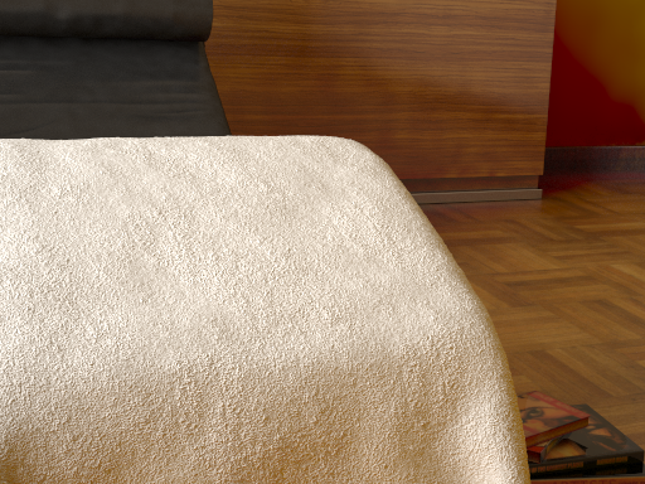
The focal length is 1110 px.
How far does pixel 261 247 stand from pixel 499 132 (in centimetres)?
238

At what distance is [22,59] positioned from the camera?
2.33 meters

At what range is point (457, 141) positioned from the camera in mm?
3566

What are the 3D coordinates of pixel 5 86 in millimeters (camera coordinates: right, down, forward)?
(-626, -312, 2263)

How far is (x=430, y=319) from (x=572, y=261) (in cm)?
177

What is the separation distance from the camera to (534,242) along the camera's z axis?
10.4 feet

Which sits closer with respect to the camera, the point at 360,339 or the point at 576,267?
the point at 360,339

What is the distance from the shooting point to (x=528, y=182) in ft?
12.2

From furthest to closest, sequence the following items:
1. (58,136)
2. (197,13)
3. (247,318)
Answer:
1. (197,13)
2. (58,136)
3. (247,318)

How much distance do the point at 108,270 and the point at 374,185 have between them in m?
0.40

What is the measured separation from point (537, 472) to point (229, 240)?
0.67 metres

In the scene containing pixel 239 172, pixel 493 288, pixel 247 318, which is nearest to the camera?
pixel 247 318

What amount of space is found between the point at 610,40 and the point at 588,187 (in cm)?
63

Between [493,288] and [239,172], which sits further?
[493,288]

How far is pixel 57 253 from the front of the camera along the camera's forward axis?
4.20 ft

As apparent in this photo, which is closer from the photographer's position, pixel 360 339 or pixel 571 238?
pixel 360 339

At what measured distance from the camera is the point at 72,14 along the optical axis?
2.32 metres

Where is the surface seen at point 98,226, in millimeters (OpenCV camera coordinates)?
(-257, -21, 1333)

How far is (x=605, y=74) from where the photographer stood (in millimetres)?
4214

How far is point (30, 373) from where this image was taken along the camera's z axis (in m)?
1.14

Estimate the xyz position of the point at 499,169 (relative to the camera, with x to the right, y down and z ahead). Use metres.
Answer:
(0.58, -0.24, 3.65)

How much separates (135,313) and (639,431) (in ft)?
3.48

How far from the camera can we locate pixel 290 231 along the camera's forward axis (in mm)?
1393
